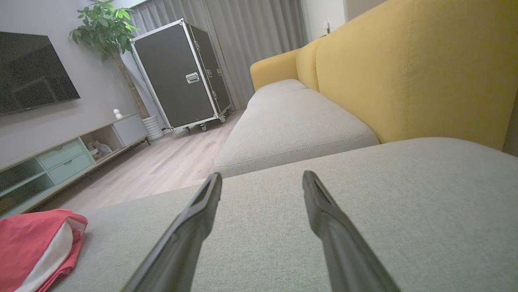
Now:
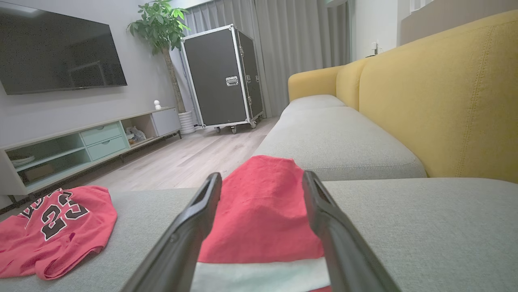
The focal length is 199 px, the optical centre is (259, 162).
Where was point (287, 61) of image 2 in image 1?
[247, 50]
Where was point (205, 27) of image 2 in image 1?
[155, 25]
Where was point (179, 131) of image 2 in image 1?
[146, 138]
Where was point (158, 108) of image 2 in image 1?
[118, 117]
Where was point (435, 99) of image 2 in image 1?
[376, 71]
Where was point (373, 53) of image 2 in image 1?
[326, 33]
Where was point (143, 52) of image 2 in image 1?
[91, 59]
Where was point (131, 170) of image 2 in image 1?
[101, 186]
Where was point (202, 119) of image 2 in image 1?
[169, 122]
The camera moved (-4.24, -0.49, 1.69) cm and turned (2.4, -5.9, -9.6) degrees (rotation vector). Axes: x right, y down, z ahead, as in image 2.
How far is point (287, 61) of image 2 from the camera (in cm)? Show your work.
Same point in image 1: (247, 50)
Lens distortion: small
With the camera's turn undone = (247, 50) rotated by (-2.4, 5.9, 9.6) degrees = (285, 62)
Disparity in x = 285 - 287 = -2 px, too small to triangulate
Depth by eye ~ 333.8 cm
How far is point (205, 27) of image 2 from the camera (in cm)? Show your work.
Same point in image 1: (155, 25)
Lens distortion: small
With the camera's turn undone = (155, 25) rotated by (-2.4, 5.9, 9.6) degrees = (204, 29)
Disparity in y = 29 - 27 = 2 px, too small to triangulate
Depth by eye ~ 343.3 cm
